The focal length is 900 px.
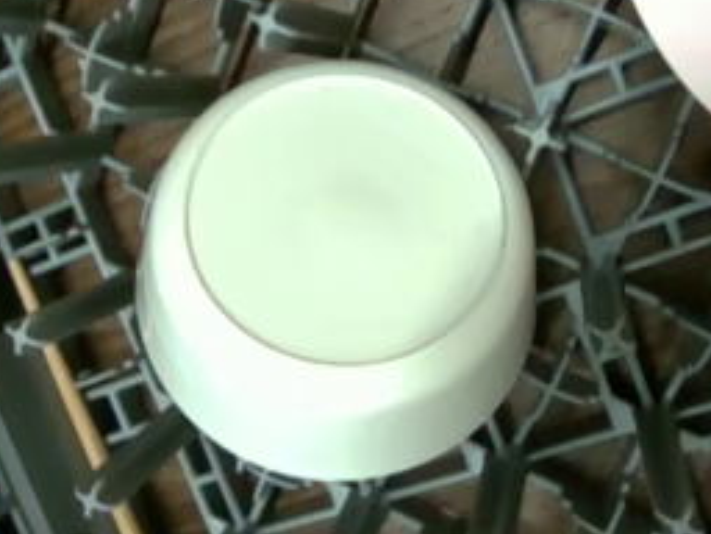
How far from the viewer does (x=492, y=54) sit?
298 millimetres

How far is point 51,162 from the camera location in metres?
0.297

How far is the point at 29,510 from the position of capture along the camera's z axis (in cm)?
31.4

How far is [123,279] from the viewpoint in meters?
0.315

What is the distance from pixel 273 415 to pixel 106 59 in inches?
5.84

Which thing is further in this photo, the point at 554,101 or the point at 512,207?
the point at 554,101

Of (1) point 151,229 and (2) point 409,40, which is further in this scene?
(2) point 409,40

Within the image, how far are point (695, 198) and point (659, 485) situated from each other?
9.0 centimetres

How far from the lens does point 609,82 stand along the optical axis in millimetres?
287

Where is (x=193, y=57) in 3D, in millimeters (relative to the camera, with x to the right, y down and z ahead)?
(-59, -76, 325)

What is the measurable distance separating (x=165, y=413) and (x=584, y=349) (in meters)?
0.147

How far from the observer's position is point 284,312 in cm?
21.7

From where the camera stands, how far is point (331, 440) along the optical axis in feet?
0.750

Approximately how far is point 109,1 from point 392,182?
16.1 cm

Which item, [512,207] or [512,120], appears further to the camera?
[512,120]

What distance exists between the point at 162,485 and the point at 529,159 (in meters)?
0.191

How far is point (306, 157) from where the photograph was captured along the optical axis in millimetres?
232

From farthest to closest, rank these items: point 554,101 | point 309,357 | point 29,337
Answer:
1. point 554,101
2. point 29,337
3. point 309,357

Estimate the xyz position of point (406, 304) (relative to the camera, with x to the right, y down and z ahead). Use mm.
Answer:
(12, 9, 219)

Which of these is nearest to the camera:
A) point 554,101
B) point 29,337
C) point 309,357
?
point 309,357

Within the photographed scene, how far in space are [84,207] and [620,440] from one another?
208mm

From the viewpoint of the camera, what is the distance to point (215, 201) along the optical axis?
0.225m

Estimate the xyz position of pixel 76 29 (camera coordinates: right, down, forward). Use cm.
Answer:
(-10.4, -8.9, 33.4)
